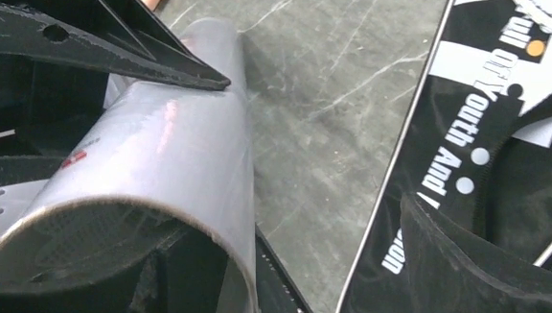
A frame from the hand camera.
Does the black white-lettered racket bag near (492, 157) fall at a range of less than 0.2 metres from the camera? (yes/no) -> no
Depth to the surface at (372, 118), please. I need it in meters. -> 0.363 metres
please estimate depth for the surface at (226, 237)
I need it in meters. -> 0.119 metres
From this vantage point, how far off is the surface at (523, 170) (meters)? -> 0.267 metres
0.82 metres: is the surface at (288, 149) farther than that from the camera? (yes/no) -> no
